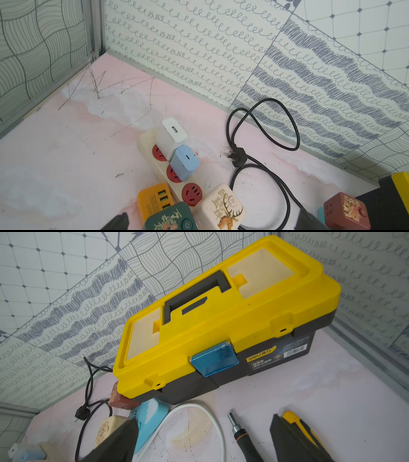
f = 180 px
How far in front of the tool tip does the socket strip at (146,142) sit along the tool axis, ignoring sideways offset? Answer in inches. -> 8.7
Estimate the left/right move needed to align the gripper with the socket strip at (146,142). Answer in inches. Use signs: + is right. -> -4.9
